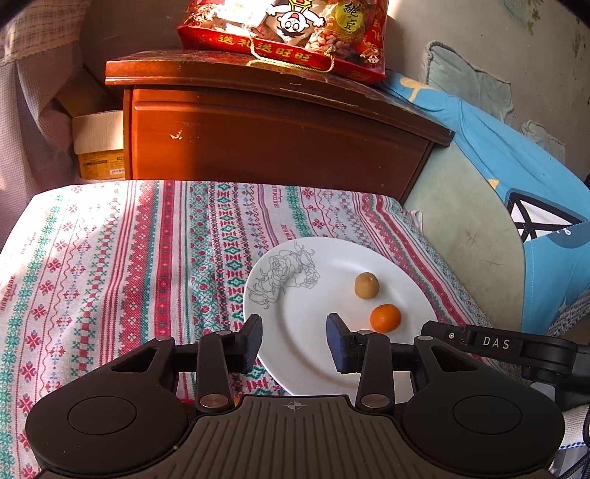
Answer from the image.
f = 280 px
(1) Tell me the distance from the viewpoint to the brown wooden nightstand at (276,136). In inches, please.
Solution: 12.8in
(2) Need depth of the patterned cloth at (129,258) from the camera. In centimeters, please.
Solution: 23.4cm
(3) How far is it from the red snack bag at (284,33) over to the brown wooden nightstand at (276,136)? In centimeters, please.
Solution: 24.2cm
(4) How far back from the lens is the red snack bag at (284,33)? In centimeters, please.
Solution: 36.8cm
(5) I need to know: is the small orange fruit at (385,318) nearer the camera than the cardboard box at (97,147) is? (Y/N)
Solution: Y
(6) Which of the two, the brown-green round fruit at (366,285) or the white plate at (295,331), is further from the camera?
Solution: The brown-green round fruit
